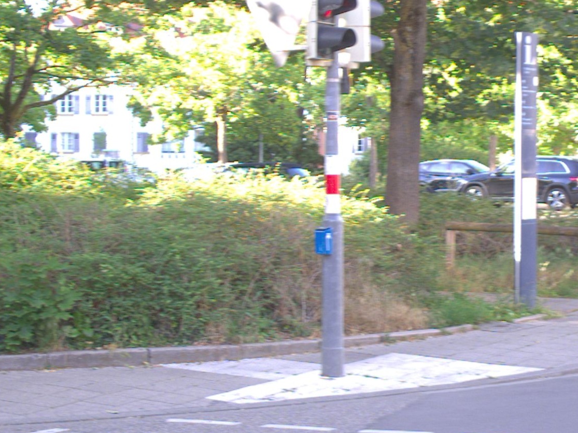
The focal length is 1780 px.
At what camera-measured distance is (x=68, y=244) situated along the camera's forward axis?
1422 cm

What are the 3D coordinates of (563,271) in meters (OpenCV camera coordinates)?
(3.21, 0.64, 20.64)

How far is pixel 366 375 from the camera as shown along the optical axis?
1357 cm

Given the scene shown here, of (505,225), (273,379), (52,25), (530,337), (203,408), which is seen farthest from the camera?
(52,25)

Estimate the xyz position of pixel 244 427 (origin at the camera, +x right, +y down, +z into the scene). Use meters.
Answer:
(-0.28, 1.31, 11.16)

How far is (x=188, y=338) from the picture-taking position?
14055 millimetres

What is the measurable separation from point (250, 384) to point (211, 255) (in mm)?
1609

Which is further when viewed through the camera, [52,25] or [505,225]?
[52,25]

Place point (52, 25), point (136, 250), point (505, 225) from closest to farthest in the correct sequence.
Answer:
point (136, 250) → point (505, 225) → point (52, 25)

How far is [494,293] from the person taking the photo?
20186 mm

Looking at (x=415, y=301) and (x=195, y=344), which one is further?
(x=415, y=301)

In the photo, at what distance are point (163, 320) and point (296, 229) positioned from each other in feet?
6.57

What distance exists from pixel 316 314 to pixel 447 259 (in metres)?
6.49

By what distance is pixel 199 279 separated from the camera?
14087 mm

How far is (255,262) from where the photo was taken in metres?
14.6

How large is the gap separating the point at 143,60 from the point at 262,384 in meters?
27.8

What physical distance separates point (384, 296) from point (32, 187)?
3.86 metres

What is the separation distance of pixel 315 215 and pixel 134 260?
2.20 m

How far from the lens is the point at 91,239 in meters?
14.8

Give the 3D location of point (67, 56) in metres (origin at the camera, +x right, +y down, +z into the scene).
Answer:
(-5.25, -3.78, 42.35)

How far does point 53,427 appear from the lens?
37.4 ft

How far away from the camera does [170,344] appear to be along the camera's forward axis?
45.7 ft
